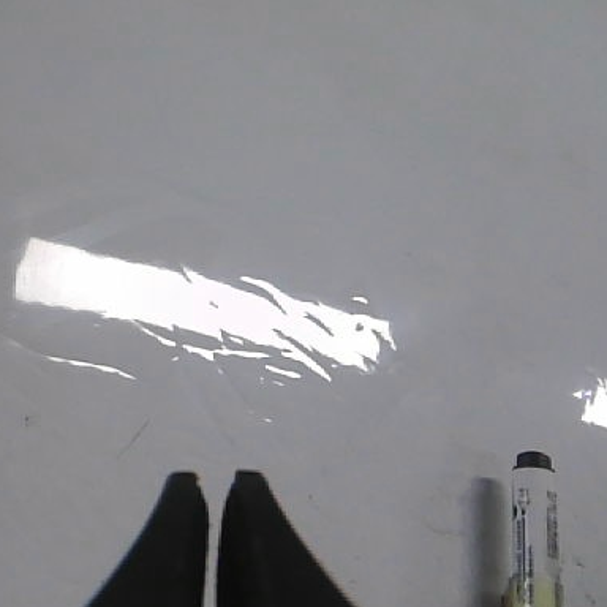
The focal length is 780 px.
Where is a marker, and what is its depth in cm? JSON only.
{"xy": [536, 587], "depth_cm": 29.5}
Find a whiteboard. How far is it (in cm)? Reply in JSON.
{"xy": [413, 192], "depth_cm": 37.1}
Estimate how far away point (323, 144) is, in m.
0.356
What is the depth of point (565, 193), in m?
0.418
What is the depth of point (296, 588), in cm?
8.1
